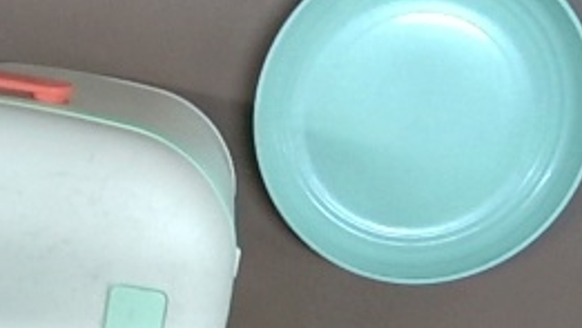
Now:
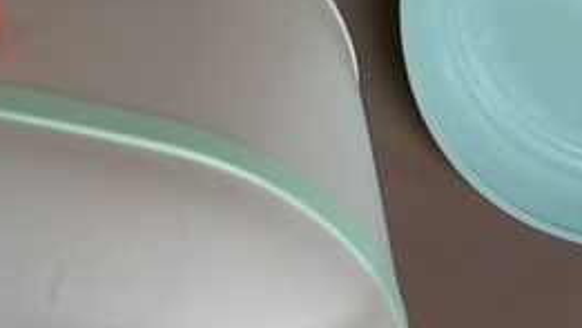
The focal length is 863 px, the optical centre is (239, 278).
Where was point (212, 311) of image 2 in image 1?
[146, 172]
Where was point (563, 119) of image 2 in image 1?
[351, 207]
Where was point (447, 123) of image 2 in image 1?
[285, 205]
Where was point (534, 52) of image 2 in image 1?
[329, 169]
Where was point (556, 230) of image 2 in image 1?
[353, 267]
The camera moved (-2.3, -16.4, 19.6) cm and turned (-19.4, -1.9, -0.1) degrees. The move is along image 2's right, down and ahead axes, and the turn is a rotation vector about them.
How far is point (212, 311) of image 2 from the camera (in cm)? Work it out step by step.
Match in image 1: (146, 172)
Lens distortion: small
With the camera's turn undone = (146, 172) rotated by (19.4, 1.9, 0.1) degrees = (167, -150)
Shift in y = -150 - 311 = -461 px
Pixels from centre = -150 - 278 = -428 px
Depth = (focal length * move down - pixels from centre * move ahead) / shift = (863 * (-16.4) - (-428) * 19.6) / (-461) = (-14153.2 - (-8388.8)) / (-461) = -5764.4 / (-461) = 12.5 cm
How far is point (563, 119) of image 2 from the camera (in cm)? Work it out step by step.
Match in image 1: (351, 207)
Lens distortion: small
With the camera's turn undone = (351, 207) rotated by (19.4, 1.9, 0.1) degrees = (393, -109)
Shift in y = -109 - 119 = -228 px
Pixels from centre = -109 - 278 = -387 px
Depth = (focal length * move down - pixels from centre * move ahead) / shift = (863 * (-16.4) - (-387) * 19.6) / (-228) = (-14153.2 - (-7585.2)) / (-228) = -6568 / (-228) = 28.8 cm
